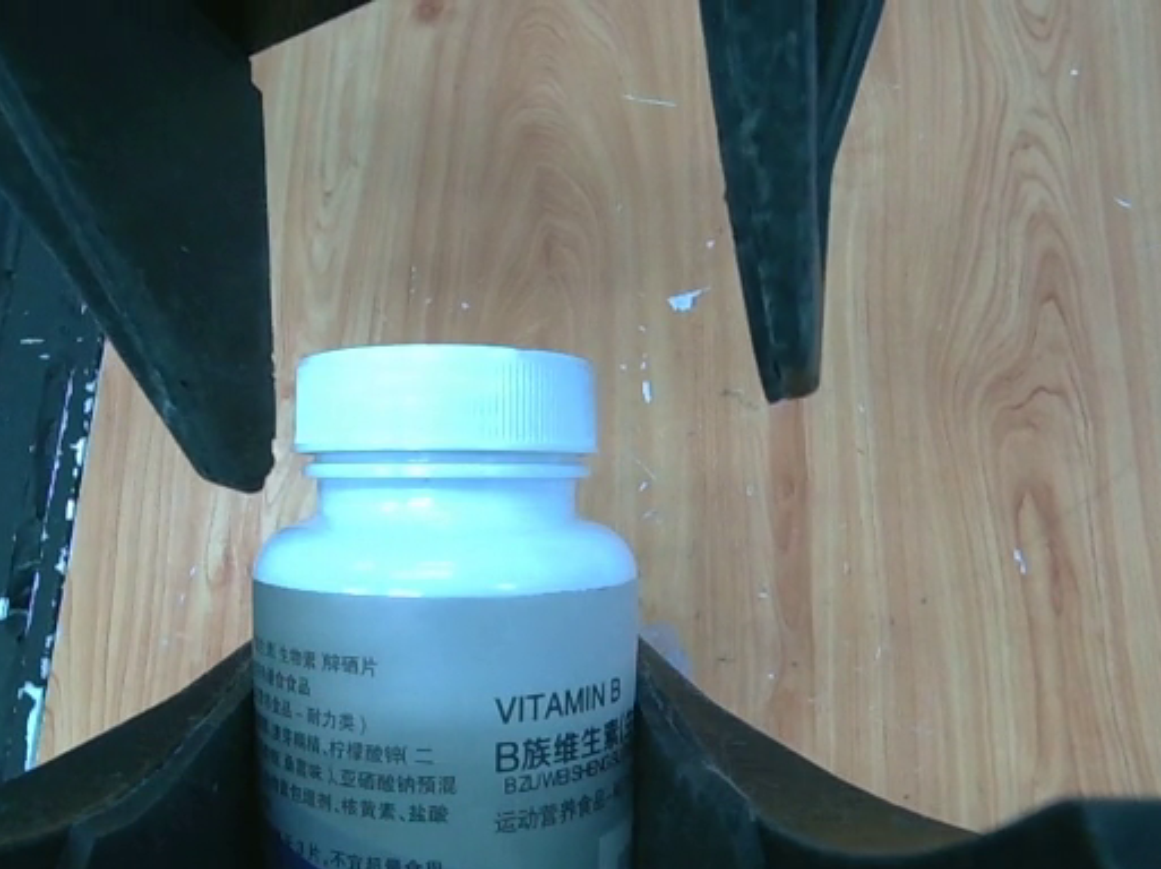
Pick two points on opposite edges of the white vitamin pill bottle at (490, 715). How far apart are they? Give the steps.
True size ≈ 4.5 cm
Endpoints: (259, 715), (632, 715)
Apparent size = 632 - 259 = 373 px
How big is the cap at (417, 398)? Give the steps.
True size ≈ 3.6 cm
Endpoints: (297, 397), (594, 400)
Apparent size = √((594 - 297)² + (400 - 397)²) = 297 px
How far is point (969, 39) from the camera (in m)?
0.38
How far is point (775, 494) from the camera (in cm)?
33.1
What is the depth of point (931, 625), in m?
0.32
